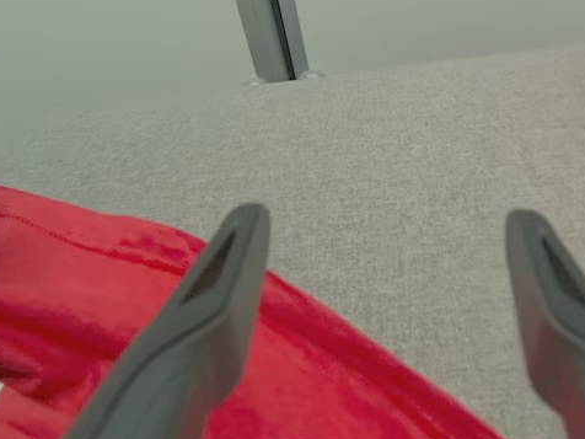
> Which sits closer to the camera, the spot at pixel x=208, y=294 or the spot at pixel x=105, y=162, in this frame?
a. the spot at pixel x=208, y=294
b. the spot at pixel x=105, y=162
a
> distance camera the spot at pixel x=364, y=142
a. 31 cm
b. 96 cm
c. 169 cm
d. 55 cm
a
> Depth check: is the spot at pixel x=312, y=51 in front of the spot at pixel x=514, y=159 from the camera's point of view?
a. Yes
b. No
b
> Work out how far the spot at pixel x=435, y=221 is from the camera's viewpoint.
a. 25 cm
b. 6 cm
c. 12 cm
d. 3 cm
a
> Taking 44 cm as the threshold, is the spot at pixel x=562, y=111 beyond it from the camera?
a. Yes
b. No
b
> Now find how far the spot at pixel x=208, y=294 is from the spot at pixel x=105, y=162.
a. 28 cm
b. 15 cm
a
